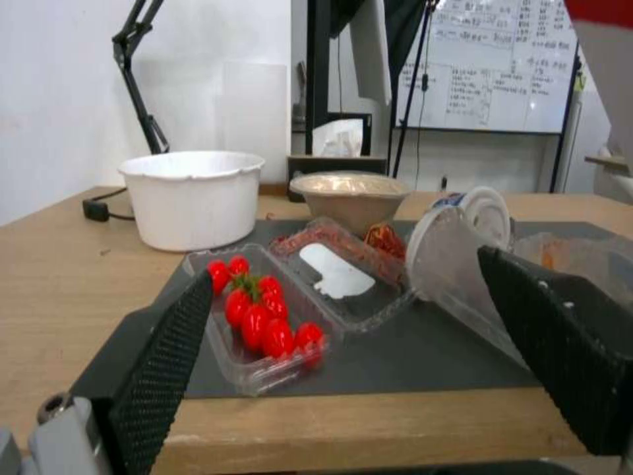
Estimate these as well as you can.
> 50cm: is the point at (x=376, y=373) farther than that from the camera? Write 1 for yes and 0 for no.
0
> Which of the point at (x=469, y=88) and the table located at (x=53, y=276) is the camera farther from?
the point at (x=469, y=88)
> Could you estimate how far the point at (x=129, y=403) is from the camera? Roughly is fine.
7cm
